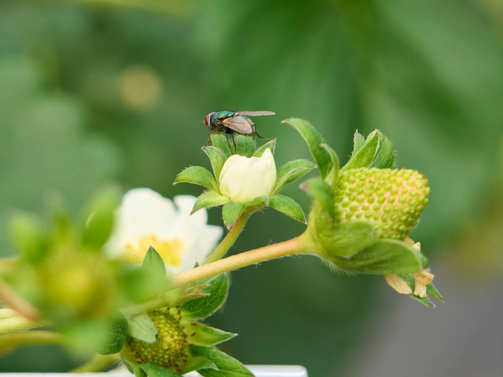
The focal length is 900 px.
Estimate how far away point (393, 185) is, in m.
0.11
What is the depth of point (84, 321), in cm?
8.3
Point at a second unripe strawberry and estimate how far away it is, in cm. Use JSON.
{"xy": [382, 199], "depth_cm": 10.9}
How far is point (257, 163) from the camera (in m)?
0.12
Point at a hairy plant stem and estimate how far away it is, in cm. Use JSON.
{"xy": [241, 261], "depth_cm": 10.6}
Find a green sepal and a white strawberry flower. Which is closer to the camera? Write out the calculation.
Green sepal: pixel (383, 258), depth: about 10.5 cm
White strawberry flower: pixel (161, 230), depth: about 15.3 cm
Comparison: 10.5 < 15.3
Closer: green sepal
